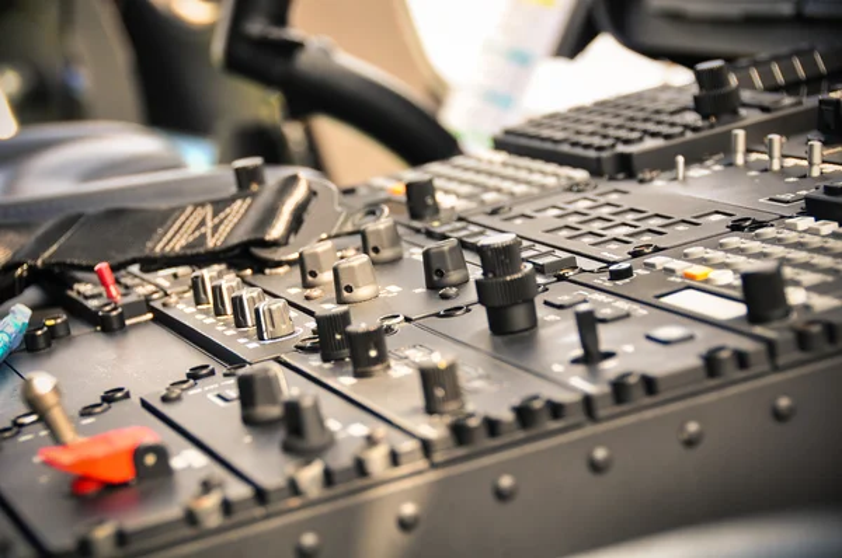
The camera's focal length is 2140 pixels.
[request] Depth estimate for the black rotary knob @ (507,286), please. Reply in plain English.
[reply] The depth of the black rotary knob @ (507,286) is 83.2 cm.
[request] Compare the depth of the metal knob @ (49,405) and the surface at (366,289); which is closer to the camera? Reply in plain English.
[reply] Between the metal knob @ (49,405) and the surface at (366,289), the one that comes first in depth is the metal knob @ (49,405).
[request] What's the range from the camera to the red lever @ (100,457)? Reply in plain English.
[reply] Measured from the camera, the red lever @ (100,457) is 74.4 cm away.
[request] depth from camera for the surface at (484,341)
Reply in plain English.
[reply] Measured from the camera, the surface at (484,341) is 83.6 cm away.
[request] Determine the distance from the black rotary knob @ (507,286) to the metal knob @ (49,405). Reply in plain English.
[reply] As the crow flies, the black rotary knob @ (507,286) to the metal knob @ (49,405) is 18.2 cm.
